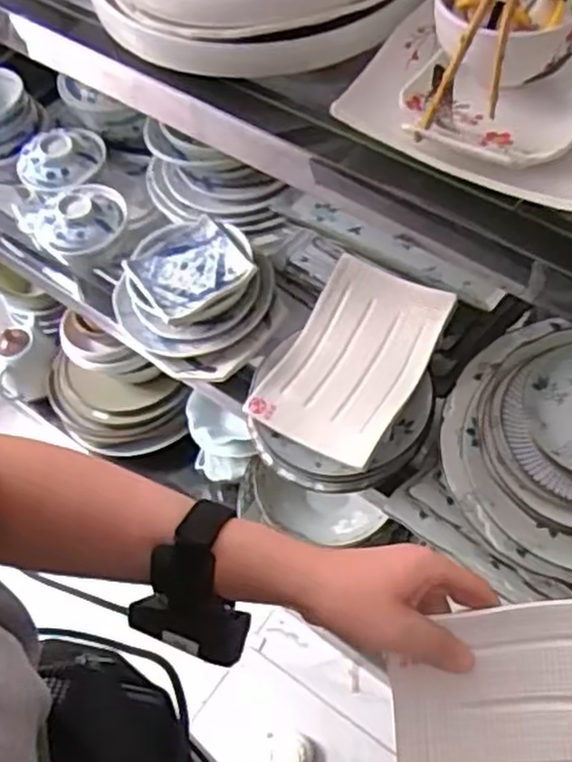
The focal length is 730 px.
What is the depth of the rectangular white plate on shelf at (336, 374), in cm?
75.7
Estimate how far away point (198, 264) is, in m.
0.86
